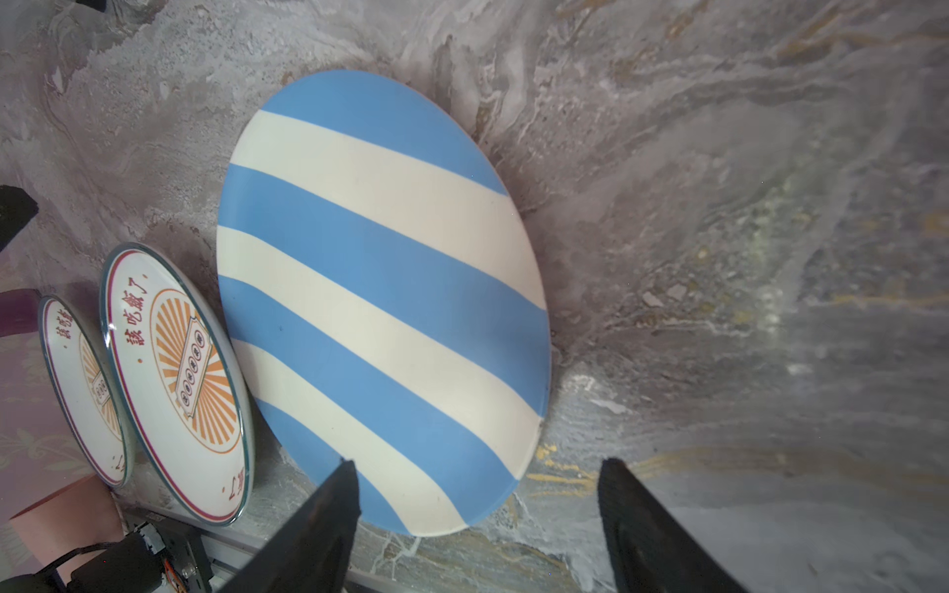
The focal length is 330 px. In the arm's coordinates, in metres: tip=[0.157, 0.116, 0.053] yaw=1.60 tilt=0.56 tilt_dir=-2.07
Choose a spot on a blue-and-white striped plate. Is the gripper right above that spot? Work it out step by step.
Blue-and-white striped plate: pixel (383, 291)
Spot straight below the gripper: (517, 417)
Gap right in the picture: about -0.068 m
Gap up in the picture: about 0.038 m
Picture right, in the arm's axes = (cos(yaw), sin(yaw)) = (cos(1.60), sin(1.60)) = (-0.029, 1.000)
Picture up, in the arm's axes = (-sin(yaw), cos(yaw)) = (-1.000, -0.029)
Move = gap right * picture right + gap up * picture up = -0.068 * (-0.029, 1.000) + 0.038 * (-1.000, -0.029) = (-0.036, -0.069) m
Goal = tip + move = (0.157, 0.116) + (-0.036, -0.069) = (0.121, 0.047) m
Distance to move = sqrt((-0.036)^2 + (-0.069)^2) = 0.078 m
Lined up (within 0.02 m)? 0.078 >= 0.02, so no
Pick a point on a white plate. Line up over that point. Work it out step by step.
White plate: pixel (179, 381)
Spot straight below the gripper: (517, 417)
Gap right in the picture: about -0.295 m
Gap up in the picture: about -0.053 m (as if seen from straight overhead; perspective puts the point's pixel above the landing spot)
Picture right, in the arm's axes = (cos(yaw), sin(yaw)) = (cos(1.60), sin(1.60)) = (-0.029, 1.000)
Picture up, in the arm's axes = (-sin(yaw), cos(yaw)) = (-1.000, -0.029)
Move = gap right * picture right + gap up * picture up = -0.295 * (-0.029, 1.000) + (-0.053) * (-1.000, -0.029) = (0.062, -0.293) m
Goal = tip + move = (0.157, 0.116) + (0.062, -0.293) = (0.219, -0.177) m
Distance to move = sqrt(0.062^2 + (-0.293)^2) = 0.299 m
Lined up before moving (within 0.02 m)? 0.299 >= 0.02, so no
